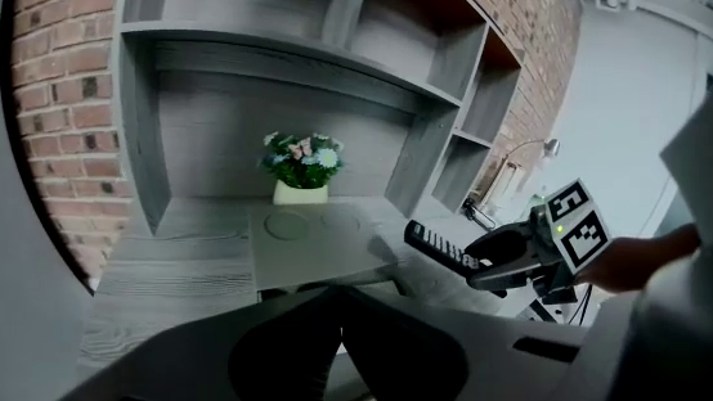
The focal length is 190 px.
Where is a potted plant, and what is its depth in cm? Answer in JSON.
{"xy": [303, 165], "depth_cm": 39.2}
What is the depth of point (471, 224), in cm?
63.2
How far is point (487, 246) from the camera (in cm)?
26.1
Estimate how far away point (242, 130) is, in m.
0.37
